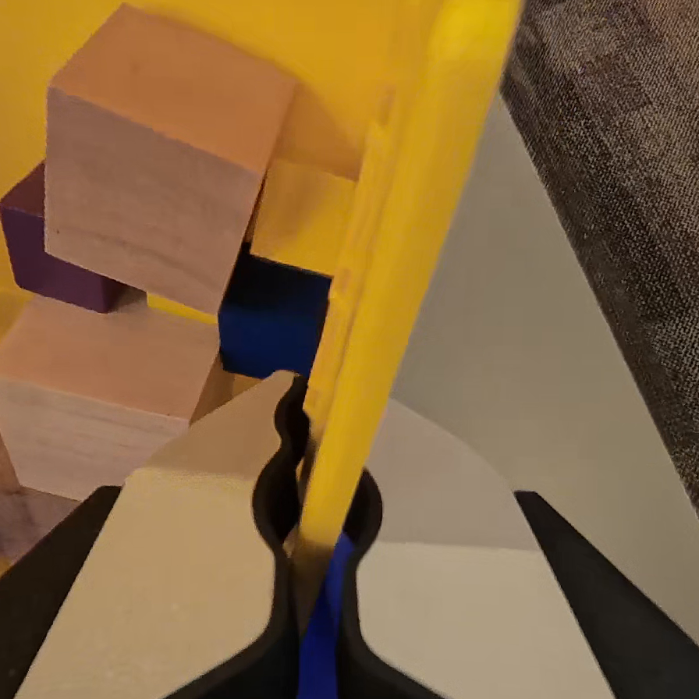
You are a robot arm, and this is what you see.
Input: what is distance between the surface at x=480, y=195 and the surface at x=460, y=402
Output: 13.7 centimetres
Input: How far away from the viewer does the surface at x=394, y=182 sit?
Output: 6.6 centimetres
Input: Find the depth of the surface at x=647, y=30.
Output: 136.4 centimetres
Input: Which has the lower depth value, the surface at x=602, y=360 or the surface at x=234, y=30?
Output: the surface at x=234, y=30
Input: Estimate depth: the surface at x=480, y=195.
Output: 40.0 centimetres
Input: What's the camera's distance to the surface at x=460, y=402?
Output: 33.6 centimetres
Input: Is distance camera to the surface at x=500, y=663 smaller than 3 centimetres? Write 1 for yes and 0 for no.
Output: 0
